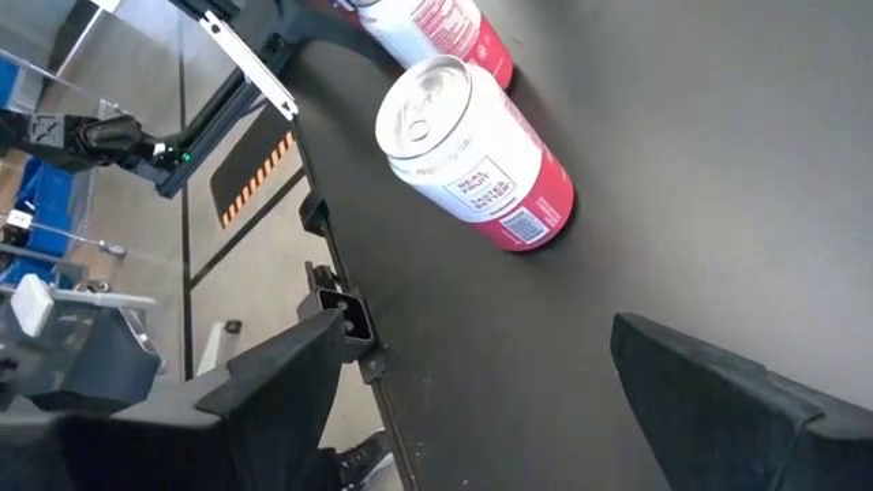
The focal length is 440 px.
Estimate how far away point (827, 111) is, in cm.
21.6
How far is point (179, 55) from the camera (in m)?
3.50
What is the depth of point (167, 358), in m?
2.23
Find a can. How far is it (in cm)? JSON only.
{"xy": [461, 145], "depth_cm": 19.6}
